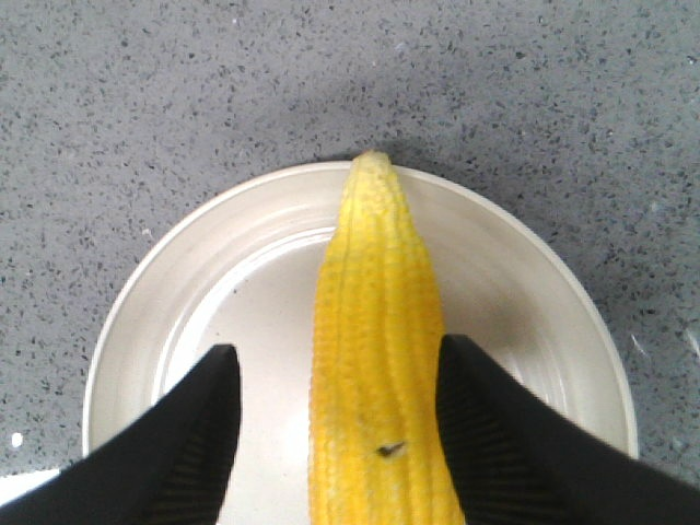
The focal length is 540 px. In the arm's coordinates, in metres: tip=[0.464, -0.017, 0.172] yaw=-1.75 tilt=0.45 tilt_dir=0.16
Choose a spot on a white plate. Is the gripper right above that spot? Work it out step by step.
White plate: at (230, 278)
Going straight down, the gripper lands at: (360, 342)
Error right in the picture ≈ -0.058 m
Error up in the picture ≈ 0.019 m
Picture right, in the arm's axes = (cos(yaw), sin(yaw)) = (cos(-1.75), sin(-1.75)) = (-0.178, -0.984)
Picture up, in the arm's axes = (-sin(yaw), cos(yaw)) = (0.984, -0.178)
Move = error right × picture right + error up × picture up = -0.058 × (-0.178, -0.984) + 0.019 × (0.984, -0.178) = (0.029, 0.054) m
Target = tip + move = (0.464, -0.017) + (0.029, 0.054) = (0.493, 0.037) m
Distance to move = √(0.029² + 0.054²) = 0.061 m
Lined up (within 0.02 m)? 0.061 ≥ 0.02, so no
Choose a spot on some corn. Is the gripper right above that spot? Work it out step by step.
Corn: at (377, 470)
Going straight down, the gripper lands at: (360, 342)
Error right in the picture ≈ 0.007 m
Error up in the picture ≈ -0.036 m
Picture right, in the arm's axes = (cos(yaw), sin(yaw)) = (cos(-1.75), sin(-1.75)) = (-0.178, -0.984)
Picture up, in the arm's axes = (-sin(yaw), cos(yaw)) = (0.984, -0.178)
Move = error right × picture right + error up × picture up = 0.007 × (-0.178, -0.984) + (-0.036) × (0.984, -0.178) = (-0.037, 0.000) m
Target = tip + move = (0.464, -0.017) + (-0.037, 0.000) = (0.427, -0.017) m
Distance to move = √((-0.037)² + 0.000²) = 0.037 m
Lined up (within 0.02 m)? 0.037 ≥ 0.02, so no
